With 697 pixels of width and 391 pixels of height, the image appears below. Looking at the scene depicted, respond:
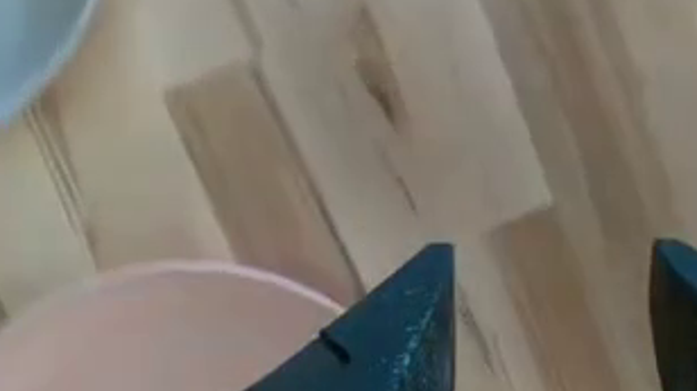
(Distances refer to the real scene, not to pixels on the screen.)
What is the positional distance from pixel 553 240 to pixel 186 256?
0.153 meters

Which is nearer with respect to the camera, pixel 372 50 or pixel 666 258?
pixel 666 258

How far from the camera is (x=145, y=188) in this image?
313 millimetres

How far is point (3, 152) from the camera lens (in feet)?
1.024

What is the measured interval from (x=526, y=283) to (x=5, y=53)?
22.6 centimetres

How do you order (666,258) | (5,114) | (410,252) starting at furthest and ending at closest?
(410,252) → (5,114) → (666,258)

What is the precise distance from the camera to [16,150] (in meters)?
0.312

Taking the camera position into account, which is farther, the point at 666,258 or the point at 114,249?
the point at 114,249

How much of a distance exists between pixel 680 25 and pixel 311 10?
6.20 inches

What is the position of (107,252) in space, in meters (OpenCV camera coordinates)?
(-0.093, 0.022, 0.317)

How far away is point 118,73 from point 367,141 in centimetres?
10.0

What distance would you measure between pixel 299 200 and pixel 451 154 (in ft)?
0.214

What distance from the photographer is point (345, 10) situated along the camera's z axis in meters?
0.300

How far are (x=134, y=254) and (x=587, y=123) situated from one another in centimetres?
19.4

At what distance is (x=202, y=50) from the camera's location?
304mm

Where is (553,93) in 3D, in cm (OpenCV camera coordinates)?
(8.7, -4.3, 30.2)

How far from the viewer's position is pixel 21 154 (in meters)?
0.312

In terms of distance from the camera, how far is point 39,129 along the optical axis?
0.310 m

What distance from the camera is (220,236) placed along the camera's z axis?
1.034ft

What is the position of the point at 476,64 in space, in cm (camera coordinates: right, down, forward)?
(5.4, -5.5, 30.1)

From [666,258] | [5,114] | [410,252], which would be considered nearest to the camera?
[666,258]

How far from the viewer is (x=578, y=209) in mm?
309

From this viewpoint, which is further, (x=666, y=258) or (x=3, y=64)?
(x=3, y=64)
